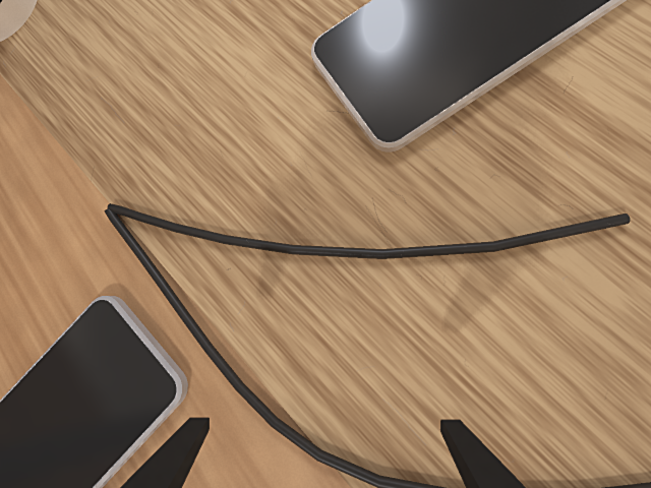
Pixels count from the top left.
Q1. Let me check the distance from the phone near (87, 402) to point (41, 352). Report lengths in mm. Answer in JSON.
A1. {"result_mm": 45}

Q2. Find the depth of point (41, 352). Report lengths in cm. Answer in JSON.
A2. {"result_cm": 18.6}

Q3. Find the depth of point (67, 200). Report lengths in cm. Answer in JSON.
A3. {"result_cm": 19.8}

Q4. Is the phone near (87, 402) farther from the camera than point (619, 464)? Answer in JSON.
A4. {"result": true}

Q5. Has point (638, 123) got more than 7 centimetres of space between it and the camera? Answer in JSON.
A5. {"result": true}

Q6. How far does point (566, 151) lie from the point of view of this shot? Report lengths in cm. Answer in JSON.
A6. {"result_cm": 15.9}

